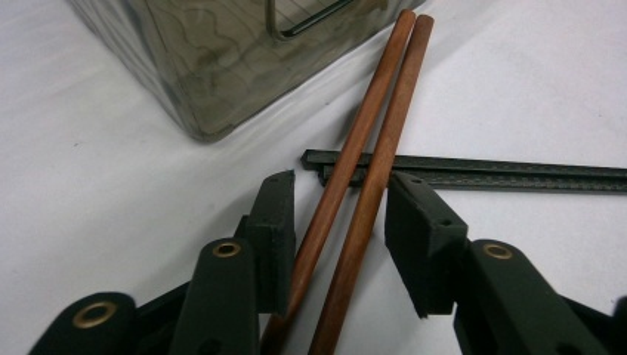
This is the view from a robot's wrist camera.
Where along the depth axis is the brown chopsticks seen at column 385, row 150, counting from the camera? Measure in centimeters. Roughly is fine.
The distance between the lens and the brown chopsticks seen at column 385, row 150 is 10 cm.

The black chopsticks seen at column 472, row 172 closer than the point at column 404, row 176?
no

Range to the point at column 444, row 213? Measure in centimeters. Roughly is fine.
The camera is separated from the point at column 444, row 213 by 7 cm.

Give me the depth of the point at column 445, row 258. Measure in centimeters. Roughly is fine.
The z-distance from the camera to the point at column 445, row 258 is 7 cm.

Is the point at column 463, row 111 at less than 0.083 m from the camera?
no

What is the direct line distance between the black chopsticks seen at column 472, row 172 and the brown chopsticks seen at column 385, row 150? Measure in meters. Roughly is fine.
The real-world distance between the black chopsticks seen at column 472, row 172 and the brown chopsticks seen at column 385, row 150 is approximately 0.05 m.

